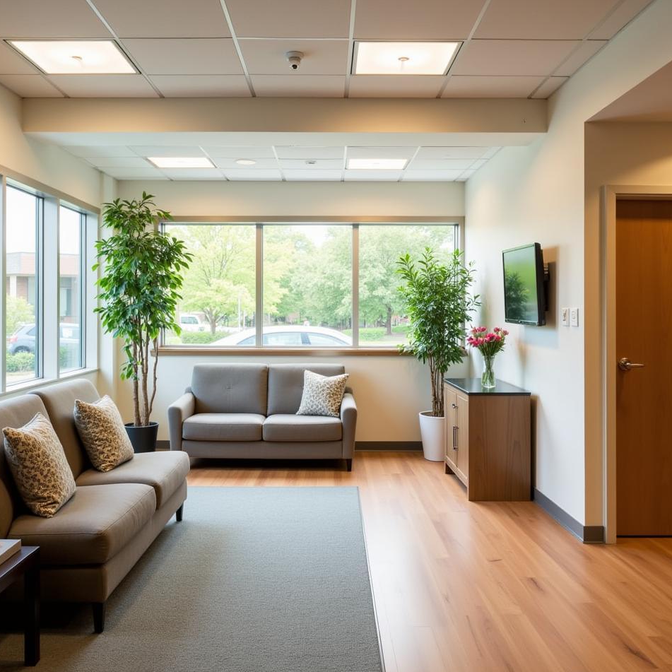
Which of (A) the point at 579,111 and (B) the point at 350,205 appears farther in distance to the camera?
(B) the point at 350,205

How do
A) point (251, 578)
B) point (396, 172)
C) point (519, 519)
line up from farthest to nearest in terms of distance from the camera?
point (396, 172) → point (519, 519) → point (251, 578)

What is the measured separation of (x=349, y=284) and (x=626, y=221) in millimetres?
2990

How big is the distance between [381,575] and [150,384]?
363 centimetres

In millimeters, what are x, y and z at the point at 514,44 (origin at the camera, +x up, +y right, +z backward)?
(1500, 921, -3041)

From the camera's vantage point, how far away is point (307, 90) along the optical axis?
3.71m

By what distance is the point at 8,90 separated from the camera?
12.1 ft

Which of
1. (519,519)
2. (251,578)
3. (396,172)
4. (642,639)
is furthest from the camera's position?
(396,172)

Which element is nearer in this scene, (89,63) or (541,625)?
(541,625)

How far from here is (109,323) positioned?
15.8ft

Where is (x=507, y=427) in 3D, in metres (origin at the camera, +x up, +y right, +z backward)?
(-0.63, 1.19, -4.12)

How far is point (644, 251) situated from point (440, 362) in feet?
7.04

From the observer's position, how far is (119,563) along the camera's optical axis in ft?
8.25

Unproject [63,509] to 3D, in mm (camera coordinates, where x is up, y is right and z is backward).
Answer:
(-737, -1157, -2527)

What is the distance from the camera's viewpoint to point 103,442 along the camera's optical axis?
3222 millimetres

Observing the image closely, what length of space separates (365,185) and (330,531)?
350 centimetres

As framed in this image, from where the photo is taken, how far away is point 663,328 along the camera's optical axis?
11.2 ft

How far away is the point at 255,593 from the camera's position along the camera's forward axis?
107 inches

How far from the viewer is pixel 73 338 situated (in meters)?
5.12

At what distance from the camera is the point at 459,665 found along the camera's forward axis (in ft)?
7.03

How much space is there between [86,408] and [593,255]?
291 centimetres

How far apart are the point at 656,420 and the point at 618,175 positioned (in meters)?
1.41

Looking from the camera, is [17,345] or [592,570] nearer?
[592,570]
